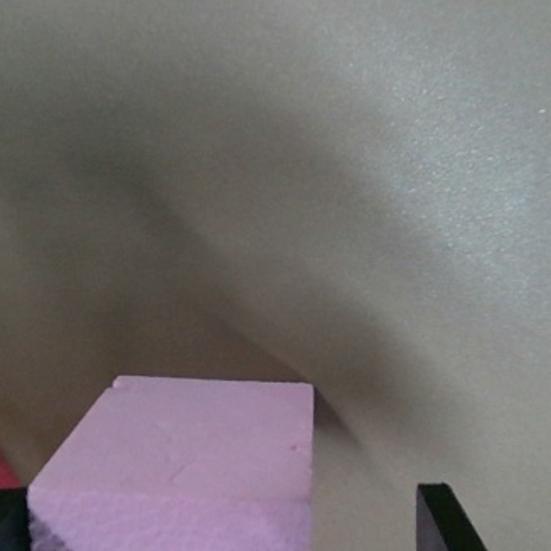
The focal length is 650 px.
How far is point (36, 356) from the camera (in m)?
0.20
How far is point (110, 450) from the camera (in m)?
0.15
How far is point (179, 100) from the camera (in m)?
0.18
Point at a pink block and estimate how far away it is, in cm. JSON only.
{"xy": [171, 508], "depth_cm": 12.9}
